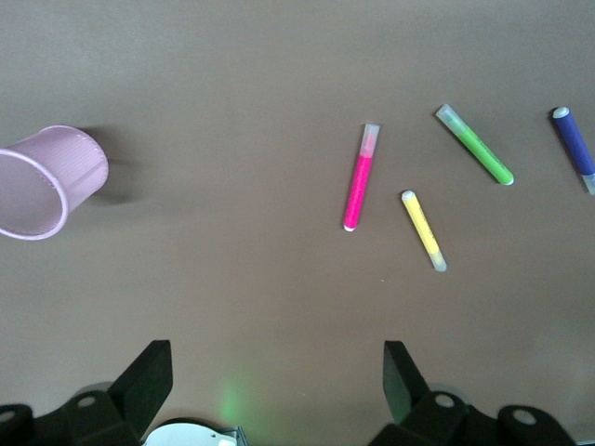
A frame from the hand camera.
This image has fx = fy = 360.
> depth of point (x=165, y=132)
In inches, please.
15.5 in
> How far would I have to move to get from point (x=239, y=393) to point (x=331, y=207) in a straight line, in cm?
37.7 cm
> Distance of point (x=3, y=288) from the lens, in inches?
19.1 in
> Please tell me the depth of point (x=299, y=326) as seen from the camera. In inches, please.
21.4 in
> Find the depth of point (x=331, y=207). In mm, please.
449 mm
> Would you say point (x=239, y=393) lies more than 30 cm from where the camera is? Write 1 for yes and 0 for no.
1
